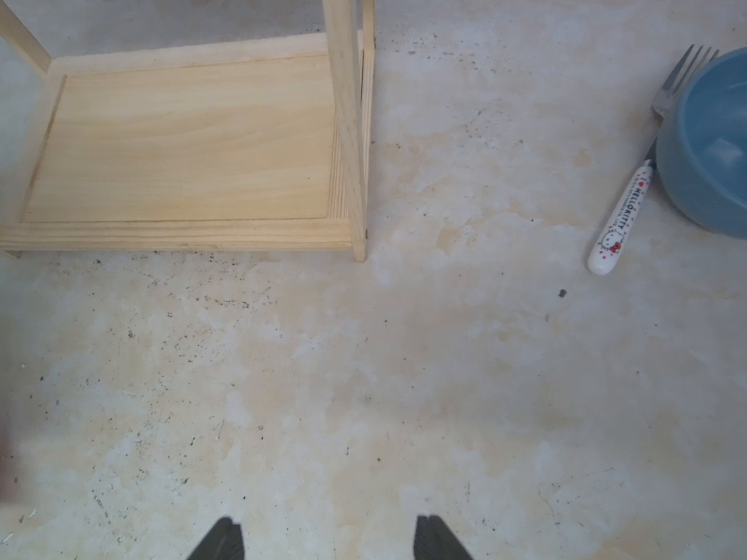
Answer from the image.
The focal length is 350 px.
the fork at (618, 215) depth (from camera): 23 cm
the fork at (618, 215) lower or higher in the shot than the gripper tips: higher
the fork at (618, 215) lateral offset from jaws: right by 19 cm
